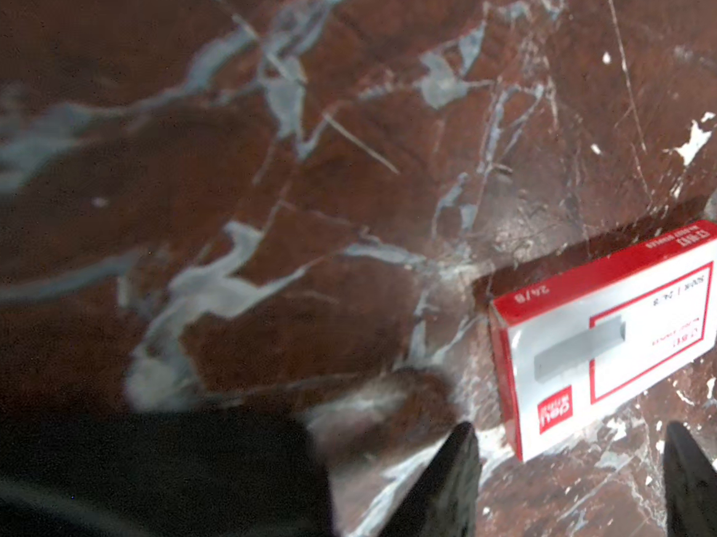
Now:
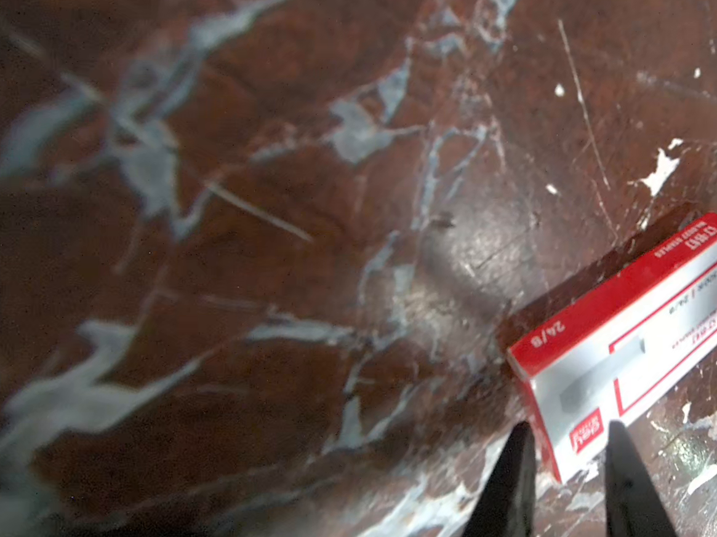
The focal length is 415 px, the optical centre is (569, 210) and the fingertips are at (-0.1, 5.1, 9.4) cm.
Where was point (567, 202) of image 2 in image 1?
[609, 163]
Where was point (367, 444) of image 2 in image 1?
[429, 367]
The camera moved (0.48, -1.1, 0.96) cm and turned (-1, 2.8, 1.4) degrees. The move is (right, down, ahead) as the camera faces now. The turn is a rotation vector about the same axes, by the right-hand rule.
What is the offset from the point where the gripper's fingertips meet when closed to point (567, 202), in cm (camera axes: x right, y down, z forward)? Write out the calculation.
In image 1: (609, 163)
Lens distortion: small
With the camera's turn undone = (609, 163) rotated by (1, -2.8, -1.4) degrees = (587, 155)
Parallax in y = 155 − 202 = -47 px
Pixels from centre = 155 − 210 = -55 px
Depth = (focal length × move down − pixels from centre × move ahead) ÷ parallax = (415 × (-1.1) − (-55) × 0.96) ÷ (-47) = (-456.5 − (-52.8)) ÷ (-47) = -403.7 ÷ (-47) = 8.6 cm
Right of the camera = (x − centre x) × depth ÷ focal length = (567 − 569) × 8.6 ÷ 415 = 0.0 cm
Down from the camera = (y − centre y) × depth ÷ focal length = (202 − 210) × 8.6 ÷ 415 = -0.2 cm
Offset = (right, down, depth) − fingertips = (0.0, -0.2, 8.6) − (-0.1, 5.1, 9.4) = (0.1, -5.3, -0.8) cm
Would closing now pinch that exact spot? no
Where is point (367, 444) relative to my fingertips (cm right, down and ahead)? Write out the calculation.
In image 1: (429, 367)
Lens distortion: small
With the camera's turn undone = (429, 367) rotated by (1, -2.8, -1.4) degrees = (411, 365)
Parallax in y = 365 − 444 = -79 px
Pixels from centre = 365 − 210 = 155 px
Depth = (focal length × move down − pixels from centre × move ahead) ÷ parallax = (415 × (-1.1) − 155 × 0.96) ÷ (-79) = (-456.5 − 148.8) ÷ (-79) = -605.3 ÷ (-79) = 7.7 cm
Right of the camera ≈ -3.7 cm
Down from the camera ≈ 4.1 cm
Offset = (right, down, depth) − fingertips = (-3.7, 4.1, 7.7) − (-0.1, 5.1, 9.4) = (-3.6, -1.0, -1.7) cm
Would closing now pinch that exact spot? maybe
